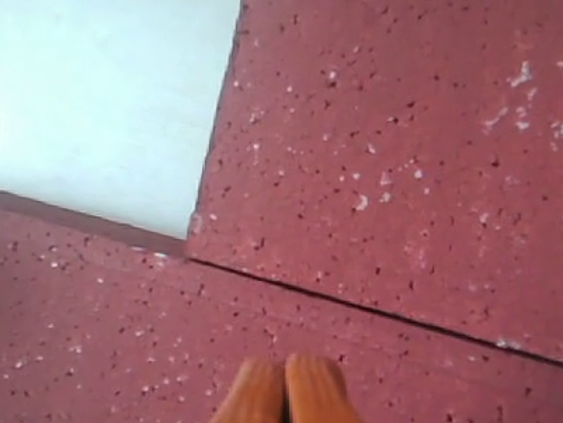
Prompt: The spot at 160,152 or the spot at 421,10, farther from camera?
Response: The spot at 160,152 is further away.

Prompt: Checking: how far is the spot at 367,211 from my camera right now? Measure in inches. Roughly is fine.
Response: That's 7 in.

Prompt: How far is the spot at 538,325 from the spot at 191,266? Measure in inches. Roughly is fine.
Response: 4 in or so.

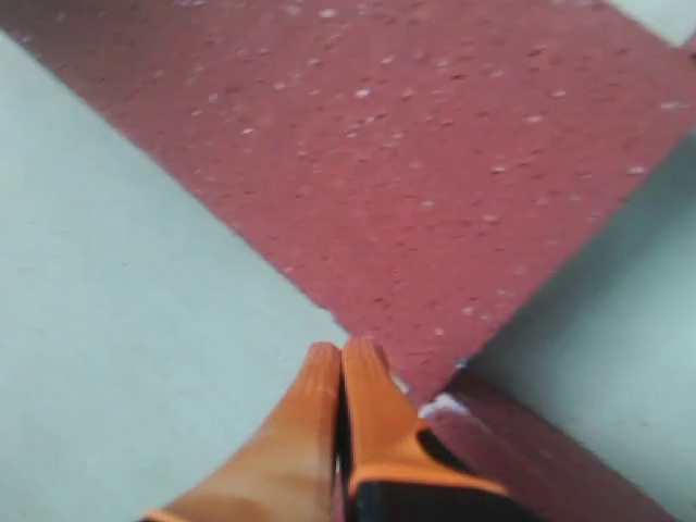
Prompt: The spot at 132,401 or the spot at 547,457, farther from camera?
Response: The spot at 132,401 is further away.

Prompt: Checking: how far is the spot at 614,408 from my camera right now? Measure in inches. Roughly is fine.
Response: That's 8 in.

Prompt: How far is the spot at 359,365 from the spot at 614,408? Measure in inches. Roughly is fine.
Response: 5 in or so.

